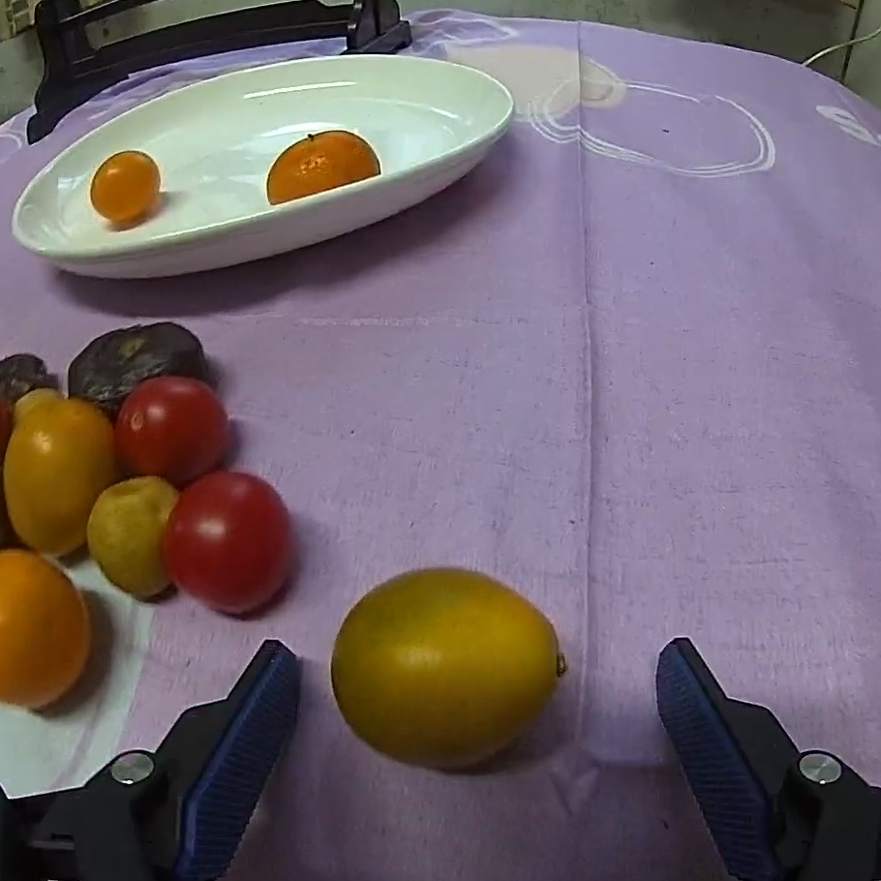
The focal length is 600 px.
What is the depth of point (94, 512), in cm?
12.1
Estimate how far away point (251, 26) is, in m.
0.366
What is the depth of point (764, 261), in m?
0.207
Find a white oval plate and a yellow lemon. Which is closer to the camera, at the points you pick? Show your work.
White oval plate: pixel (430, 119), depth ≈ 27.8 cm
Yellow lemon: pixel (446, 665), depth ≈ 9.3 cm
Compare the depths: 9.3 < 27.8
Answer: yellow lemon
